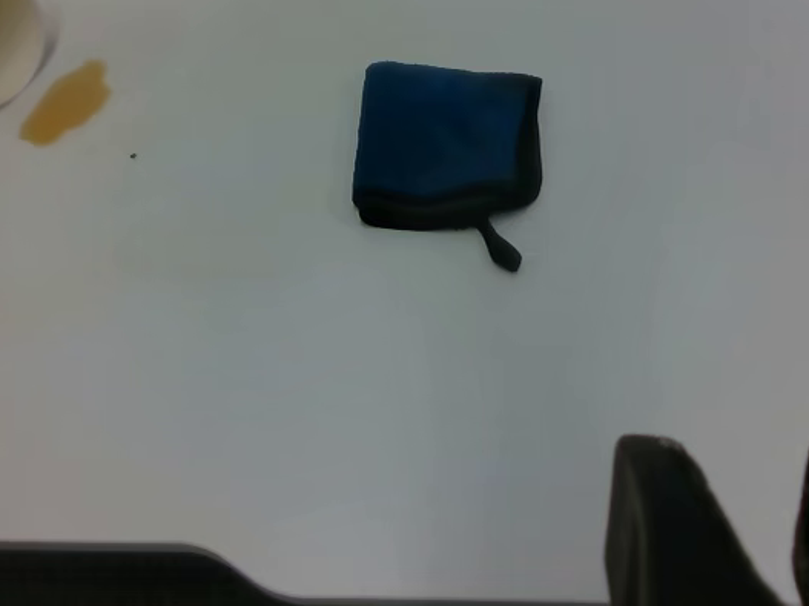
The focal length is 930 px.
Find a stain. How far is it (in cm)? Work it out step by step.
Location: (79, 92)
Edges: (20, 131), (103, 82)
Size in the image = √((103 - 20)² + (131 - 82)²) = 96 px
Real size ≈ 6.3 cm
Distance = focal length · real size / size in the image = 930 · 6.3 / 96 = 61.0 cm
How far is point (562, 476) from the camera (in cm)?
48.5
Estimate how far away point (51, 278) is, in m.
0.558
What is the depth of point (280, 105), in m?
0.623
